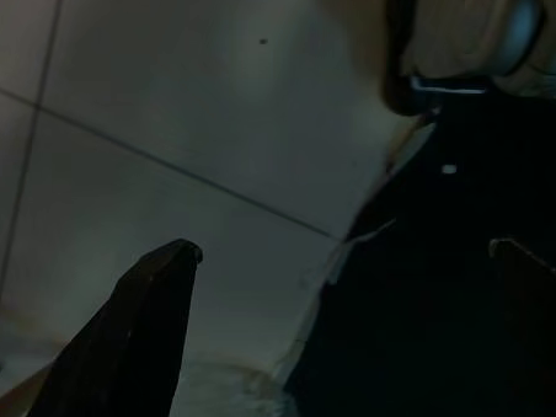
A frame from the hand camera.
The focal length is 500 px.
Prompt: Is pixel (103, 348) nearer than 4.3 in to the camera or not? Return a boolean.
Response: True

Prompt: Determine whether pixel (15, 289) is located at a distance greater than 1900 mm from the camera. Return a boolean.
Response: False

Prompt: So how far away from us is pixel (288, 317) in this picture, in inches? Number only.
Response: 29.6

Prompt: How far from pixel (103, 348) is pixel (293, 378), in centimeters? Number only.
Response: 77.5

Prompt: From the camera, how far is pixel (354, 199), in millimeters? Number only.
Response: 665

